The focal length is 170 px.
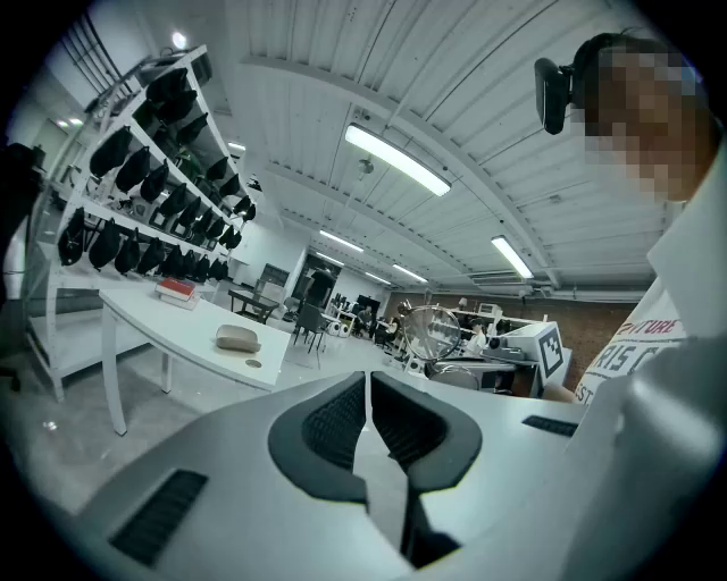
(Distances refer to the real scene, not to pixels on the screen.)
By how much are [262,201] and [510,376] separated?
5996mm

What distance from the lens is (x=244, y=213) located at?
6.010 ft

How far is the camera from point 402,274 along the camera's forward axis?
5.116 meters

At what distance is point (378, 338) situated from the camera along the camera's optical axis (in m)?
5.218

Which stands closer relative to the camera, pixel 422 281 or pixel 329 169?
pixel 329 169

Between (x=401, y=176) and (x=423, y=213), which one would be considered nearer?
(x=401, y=176)

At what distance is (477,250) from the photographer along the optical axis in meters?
3.046

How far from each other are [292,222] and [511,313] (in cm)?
625.8

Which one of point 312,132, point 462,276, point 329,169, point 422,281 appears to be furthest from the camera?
point 422,281

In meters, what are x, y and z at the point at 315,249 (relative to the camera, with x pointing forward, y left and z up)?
(4.894, 1.468, 1.183)

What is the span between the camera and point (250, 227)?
14.878 ft

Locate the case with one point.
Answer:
[239, 337]

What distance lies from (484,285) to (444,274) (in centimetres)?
123.2

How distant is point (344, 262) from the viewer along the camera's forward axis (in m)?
5.047

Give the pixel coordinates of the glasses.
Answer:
[432,335]

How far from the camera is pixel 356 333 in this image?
5.285 meters

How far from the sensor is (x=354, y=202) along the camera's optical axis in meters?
3.028

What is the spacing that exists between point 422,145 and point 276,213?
4293 millimetres

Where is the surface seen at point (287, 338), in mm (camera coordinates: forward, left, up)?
(921, 444, -288)
